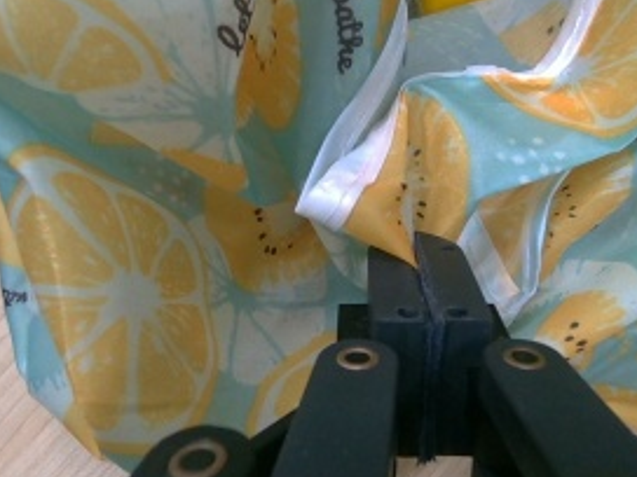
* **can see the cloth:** yes
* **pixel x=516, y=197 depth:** 10.0 cm
